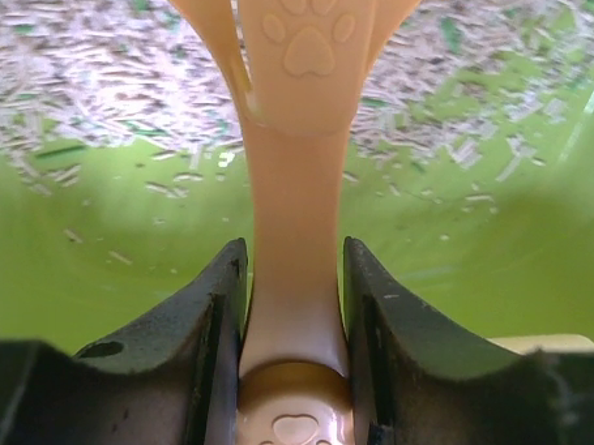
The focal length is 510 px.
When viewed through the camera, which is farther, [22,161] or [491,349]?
[22,161]

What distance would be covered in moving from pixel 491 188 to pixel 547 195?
0.087 ft

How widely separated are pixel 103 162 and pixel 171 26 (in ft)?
0.230

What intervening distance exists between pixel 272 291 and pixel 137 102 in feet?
0.316

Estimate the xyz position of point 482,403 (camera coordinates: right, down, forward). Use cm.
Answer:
(1.6, 1.6, 4.5)

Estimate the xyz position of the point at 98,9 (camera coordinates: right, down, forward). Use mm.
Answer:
(-59, -64, 149)

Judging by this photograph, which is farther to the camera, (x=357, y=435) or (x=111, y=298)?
(x=111, y=298)

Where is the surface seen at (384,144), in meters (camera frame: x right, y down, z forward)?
(0.035, -0.032, 0.205)

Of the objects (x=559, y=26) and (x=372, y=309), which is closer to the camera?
(x=372, y=309)

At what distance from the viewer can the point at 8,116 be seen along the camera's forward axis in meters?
0.180

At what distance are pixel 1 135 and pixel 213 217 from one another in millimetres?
90

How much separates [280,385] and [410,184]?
132 millimetres

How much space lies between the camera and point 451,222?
25.1cm

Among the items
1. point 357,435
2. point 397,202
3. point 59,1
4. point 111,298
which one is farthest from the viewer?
point 111,298

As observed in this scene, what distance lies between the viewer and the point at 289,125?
0.328 feet

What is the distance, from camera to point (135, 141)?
193 millimetres

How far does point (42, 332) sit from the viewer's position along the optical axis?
22.6 centimetres

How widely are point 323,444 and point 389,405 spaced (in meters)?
0.052

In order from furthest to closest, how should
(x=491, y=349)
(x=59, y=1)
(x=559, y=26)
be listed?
(x=559, y=26), (x=59, y=1), (x=491, y=349)

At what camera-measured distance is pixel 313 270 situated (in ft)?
0.380

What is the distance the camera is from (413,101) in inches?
7.43

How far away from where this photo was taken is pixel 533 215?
0.245m

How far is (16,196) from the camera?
0.686 feet
